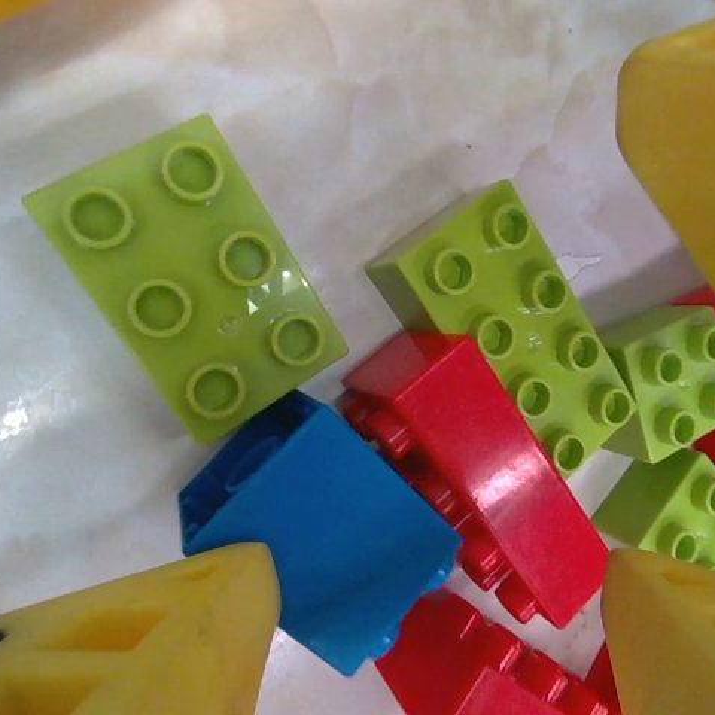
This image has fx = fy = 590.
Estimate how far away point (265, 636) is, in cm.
9.1
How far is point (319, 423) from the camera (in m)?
0.096
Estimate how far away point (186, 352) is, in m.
0.098
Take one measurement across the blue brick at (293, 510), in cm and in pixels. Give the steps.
True span ≈ 4.6 cm
Edge pixels: (220, 450), (410, 608)
Span in pixels = √((410 − 220)² + (608 − 450)²) = 247 px
